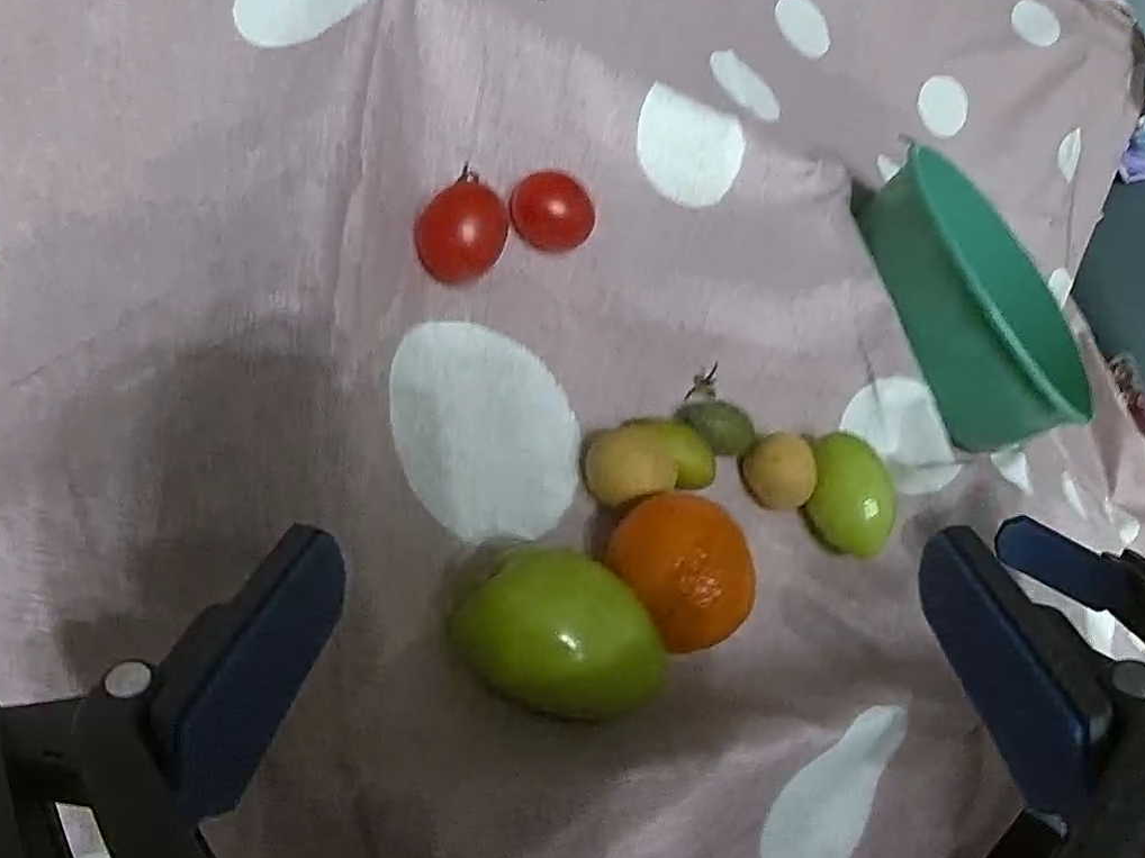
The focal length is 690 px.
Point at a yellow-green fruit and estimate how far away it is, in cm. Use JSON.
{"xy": [778, 471], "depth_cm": 23.7}
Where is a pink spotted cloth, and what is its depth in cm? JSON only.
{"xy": [122, 44], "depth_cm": 16.6}
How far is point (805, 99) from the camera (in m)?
0.543
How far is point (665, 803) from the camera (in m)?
0.129
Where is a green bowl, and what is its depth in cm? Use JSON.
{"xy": [984, 324], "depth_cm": 31.2}
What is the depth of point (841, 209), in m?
0.374
